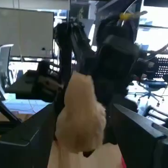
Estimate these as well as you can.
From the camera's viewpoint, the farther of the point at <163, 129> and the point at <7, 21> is the point at <7, 21>.
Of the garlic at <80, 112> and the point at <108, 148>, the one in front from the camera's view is the garlic at <80, 112>.
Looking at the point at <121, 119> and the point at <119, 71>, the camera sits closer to the point at <121, 119>.
